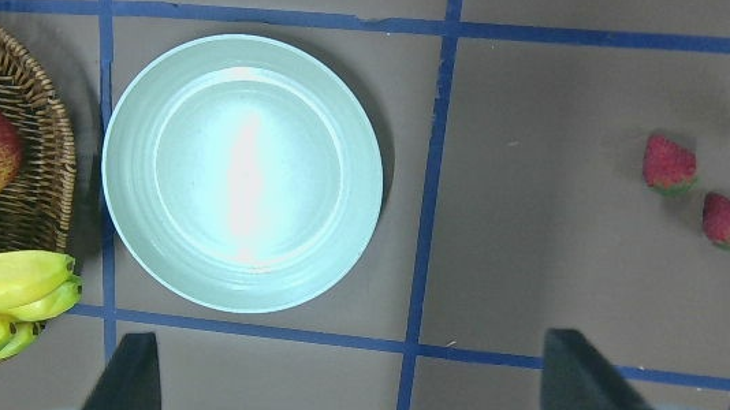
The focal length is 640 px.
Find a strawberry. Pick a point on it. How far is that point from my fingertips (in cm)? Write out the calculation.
Where the fingertips would meet: pixel (349, 344), depth ≈ 15.9 cm
Strawberry: pixel (667, 164), depth ≈ 40.3 cm
Ahead = object depth - fingertip depth = 40.3 - 15.9 = 24.4 cm
Right of the fingertips ≈ 21.8 cm
Down from the fingertips ≈ -5.4 cm
Total distance = sqrt(ahead^2 + right^2 + down^2) = sqrt(24.4^2 + 21.8^2 + (-5.4)^2) = 33.2 cm
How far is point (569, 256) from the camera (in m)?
0.45
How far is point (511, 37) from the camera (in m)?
0.42
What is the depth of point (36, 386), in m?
0.54
